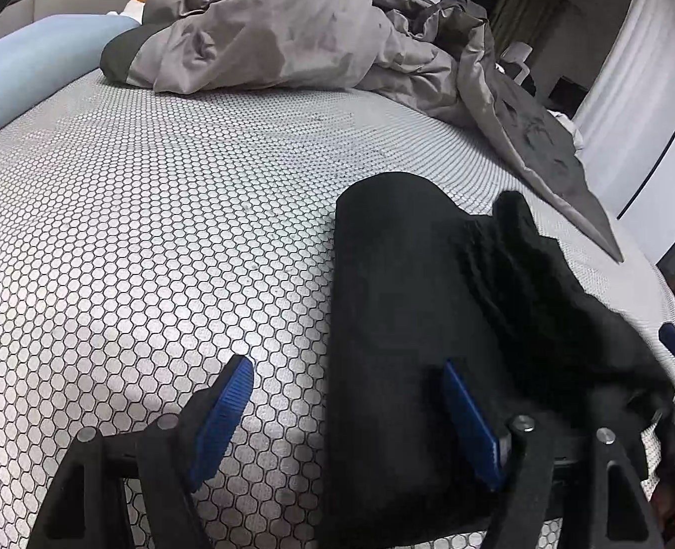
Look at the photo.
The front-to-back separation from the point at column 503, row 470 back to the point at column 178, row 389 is 7 centimetres.
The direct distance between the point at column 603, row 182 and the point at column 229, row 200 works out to 225 centimetres.
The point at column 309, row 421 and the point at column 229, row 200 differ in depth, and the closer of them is the point at column 309, row 421.
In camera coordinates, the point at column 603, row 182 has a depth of 140 centimetres.
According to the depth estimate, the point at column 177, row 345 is 15 centimetres from the camera.
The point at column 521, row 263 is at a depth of 15 centimetres.
